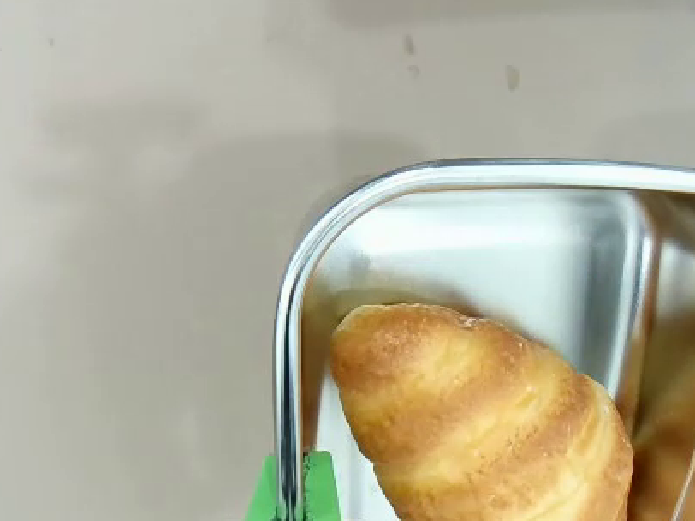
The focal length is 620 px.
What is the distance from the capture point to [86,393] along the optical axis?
32.5 cm

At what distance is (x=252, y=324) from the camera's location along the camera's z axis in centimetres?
32.9

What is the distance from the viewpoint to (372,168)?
12.69 inches

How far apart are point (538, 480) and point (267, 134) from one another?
21.9 cm

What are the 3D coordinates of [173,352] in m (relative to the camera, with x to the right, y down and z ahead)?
(-0.095, 0.049, 0.327)

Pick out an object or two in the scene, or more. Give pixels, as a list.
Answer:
- steel tub [291,319]

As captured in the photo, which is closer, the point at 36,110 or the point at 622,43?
the point at 36,110

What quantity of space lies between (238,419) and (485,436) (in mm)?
201

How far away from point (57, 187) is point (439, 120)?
20.6 centimetres

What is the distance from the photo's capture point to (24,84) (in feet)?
0.975

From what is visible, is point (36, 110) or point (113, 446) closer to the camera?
point (36, 110)

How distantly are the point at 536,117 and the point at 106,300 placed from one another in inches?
10.02

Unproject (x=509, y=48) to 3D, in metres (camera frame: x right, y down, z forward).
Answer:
(0.088, -0.117, 0.320)

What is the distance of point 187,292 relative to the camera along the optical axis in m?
0.323

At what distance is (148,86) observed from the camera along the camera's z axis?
12.02 inches

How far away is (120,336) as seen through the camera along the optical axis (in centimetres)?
32.3

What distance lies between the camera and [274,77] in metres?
0.311
